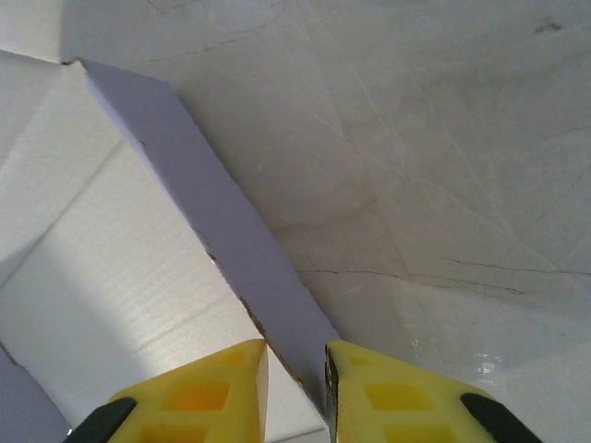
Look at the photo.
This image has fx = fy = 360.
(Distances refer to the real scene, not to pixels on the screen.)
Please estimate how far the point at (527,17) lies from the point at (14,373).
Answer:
about 28.6 centimeters
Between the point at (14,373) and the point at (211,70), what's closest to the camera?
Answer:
the point at (211,70)
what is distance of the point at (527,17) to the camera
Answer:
about 7.9 centimeters
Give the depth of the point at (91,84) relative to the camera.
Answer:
about 8.5 centimeters
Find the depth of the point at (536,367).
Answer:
about 10.0 centimeters
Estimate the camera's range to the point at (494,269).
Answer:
about 9.7 centimeters
